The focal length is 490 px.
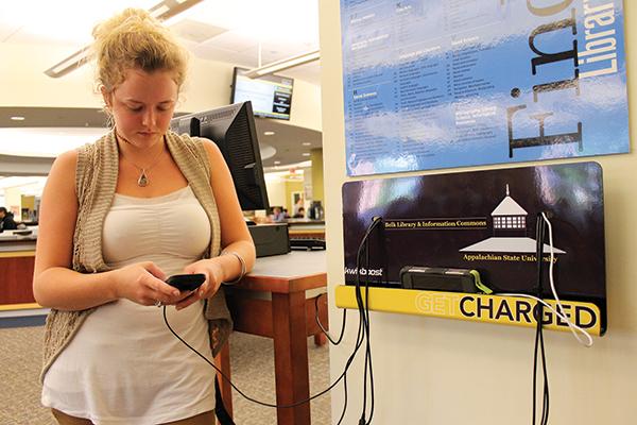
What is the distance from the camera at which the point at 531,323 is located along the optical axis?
751 mm

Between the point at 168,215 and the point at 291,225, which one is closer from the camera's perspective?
the point at 168,215

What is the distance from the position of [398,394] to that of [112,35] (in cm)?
95

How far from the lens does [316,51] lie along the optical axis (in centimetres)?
521

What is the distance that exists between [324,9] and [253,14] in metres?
4.33

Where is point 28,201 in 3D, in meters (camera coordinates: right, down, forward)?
(-9.70, -0.37, 16.27)

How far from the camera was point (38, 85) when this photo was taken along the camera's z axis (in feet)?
19.1

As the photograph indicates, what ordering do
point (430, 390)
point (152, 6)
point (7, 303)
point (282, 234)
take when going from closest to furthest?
point (430, 390)
point (282, 234)
point (152, 6)
point (7, 303)

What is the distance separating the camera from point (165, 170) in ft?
3.71

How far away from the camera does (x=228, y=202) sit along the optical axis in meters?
1.20

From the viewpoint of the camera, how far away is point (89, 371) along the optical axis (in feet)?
3.26

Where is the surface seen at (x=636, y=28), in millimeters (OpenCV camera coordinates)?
(457, -264, 699)

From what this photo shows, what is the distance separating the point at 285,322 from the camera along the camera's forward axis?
3.82 ft

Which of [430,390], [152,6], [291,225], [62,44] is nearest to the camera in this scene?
[430,390]

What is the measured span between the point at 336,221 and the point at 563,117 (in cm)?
48

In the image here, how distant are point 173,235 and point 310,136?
26.0ft

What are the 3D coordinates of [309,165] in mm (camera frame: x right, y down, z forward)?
(-291, -1524, 15711)

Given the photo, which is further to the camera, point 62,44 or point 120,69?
point 62,44

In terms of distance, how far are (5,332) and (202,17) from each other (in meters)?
3.49

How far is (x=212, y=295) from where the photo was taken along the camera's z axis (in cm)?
114

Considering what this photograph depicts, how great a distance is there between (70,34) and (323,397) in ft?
16.4

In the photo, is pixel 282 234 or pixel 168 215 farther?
pixel 282 234

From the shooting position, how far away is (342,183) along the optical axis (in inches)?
40.5
